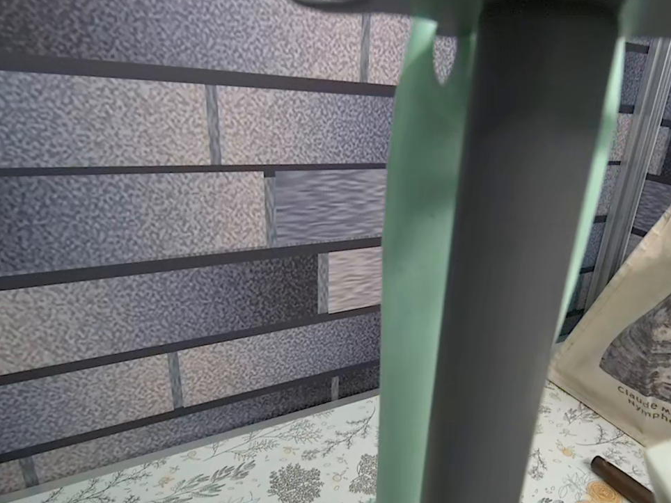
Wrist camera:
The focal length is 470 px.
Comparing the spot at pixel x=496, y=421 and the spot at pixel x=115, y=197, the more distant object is the spot at pixel x=115, y=197.
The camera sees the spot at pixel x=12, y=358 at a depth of 49 cm.
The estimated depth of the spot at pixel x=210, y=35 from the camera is 48 cm.
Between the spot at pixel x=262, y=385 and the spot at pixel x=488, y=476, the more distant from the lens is the spot at pixel x=262, y=385.
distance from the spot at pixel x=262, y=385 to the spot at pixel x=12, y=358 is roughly 26 cm
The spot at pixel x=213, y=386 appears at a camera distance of 59 cm.
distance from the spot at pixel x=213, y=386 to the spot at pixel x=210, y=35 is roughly 36 cm
